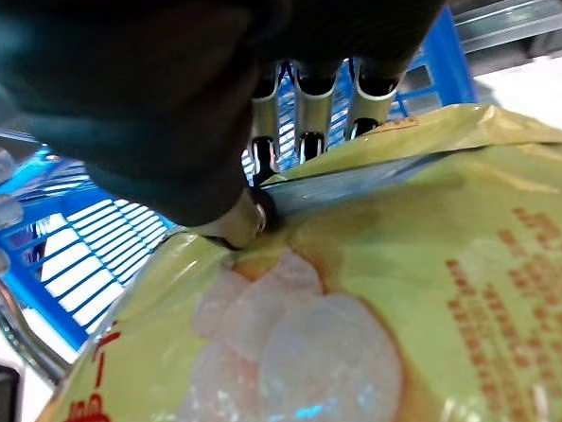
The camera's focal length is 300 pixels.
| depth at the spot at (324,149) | 0.155 m |
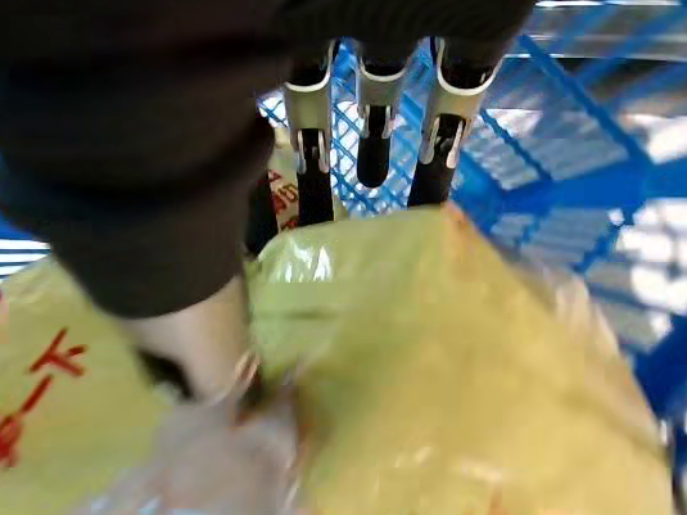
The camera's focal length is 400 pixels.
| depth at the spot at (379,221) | 0.111 m |
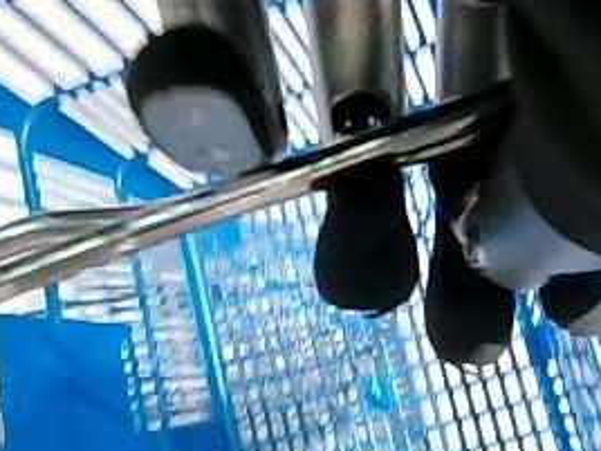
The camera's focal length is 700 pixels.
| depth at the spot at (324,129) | 0.142 m |
